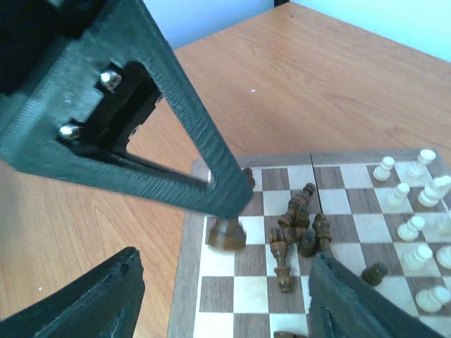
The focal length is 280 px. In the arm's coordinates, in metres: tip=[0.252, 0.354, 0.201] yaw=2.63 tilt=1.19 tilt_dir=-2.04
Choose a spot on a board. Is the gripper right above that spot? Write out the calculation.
Board: at (232, 290)
Spot straight below the gripper: below the picture
Offset right in the picture ≈ -0.014 m
Offset up in the picture ≈ 0.038 m
Picture right, in the arm's axes = (cos(yaw), sin(yaw)) = (cos(2.63), sin(2.63)) = (-0.872, 0.490)
Picture up, in the arm's axes = (-sin(yaw), cos(yaw)) = (-0.490, -0.872)
Move = offset right * picture right + offset up * picture up = -0.014 * (-0.872, 0.490) + 0.038 * (-0.490, -0.872) = (-0.006, -0.040) m
Target = tip + move = (0.252, 0.354) + (-0.006, -0.040) = (0.246, 0.314) m
Distance to move = sqrt((-0.006)^2 + (-0.040)^2) = 0.040 m
Lined up (within 0.02 m)? 0.040 >= 0.02, so no
